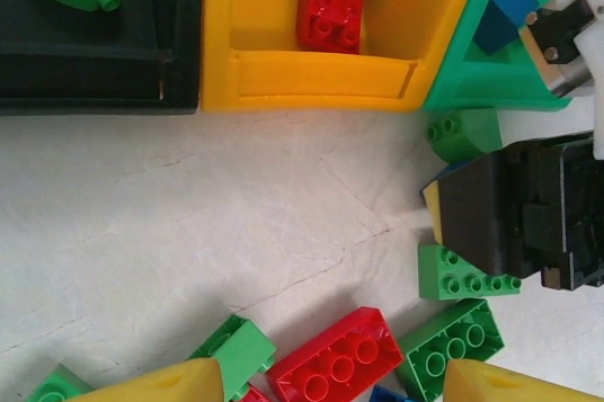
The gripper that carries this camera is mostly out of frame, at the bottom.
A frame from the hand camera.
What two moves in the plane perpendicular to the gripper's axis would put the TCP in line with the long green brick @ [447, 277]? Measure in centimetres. The alignment correction needed for the long green brick @ [447, 277] in the gripper frame is 7 centimetres right and 7 centimetres down.
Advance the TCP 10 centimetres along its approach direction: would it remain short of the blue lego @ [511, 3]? Yes.
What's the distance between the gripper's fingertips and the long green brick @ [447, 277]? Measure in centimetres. Around 18 centimetres to the long green brick @ [447, 277].
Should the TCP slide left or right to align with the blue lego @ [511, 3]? I'd say right.
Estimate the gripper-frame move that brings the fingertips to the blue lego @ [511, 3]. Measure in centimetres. The hand-frame displacement from the fingertips to the blue lego @ [511, 3] is 12 centimetres right, 7 centimetres up and 24 centimetres forward.
